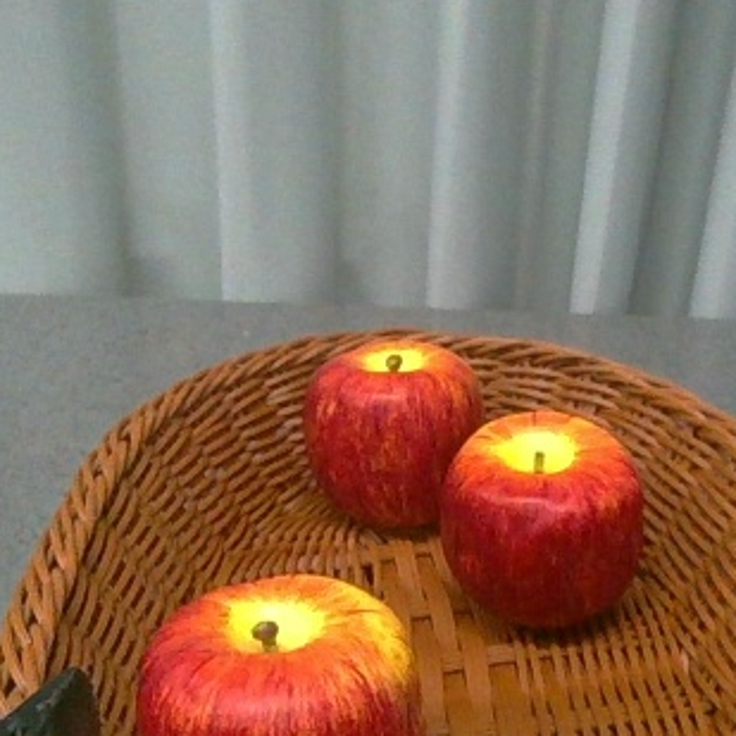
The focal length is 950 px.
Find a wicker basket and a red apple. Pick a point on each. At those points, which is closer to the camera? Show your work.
Wicker basket: at (718, 713), depth: about 29.4 cm
Red apple: at (389, 406), depth: about 34.6 cm
Compare the depths: 29.4 < 34.6
Closer: wicker basket
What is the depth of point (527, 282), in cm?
68.7
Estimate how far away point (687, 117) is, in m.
0.626
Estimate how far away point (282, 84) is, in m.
0.597
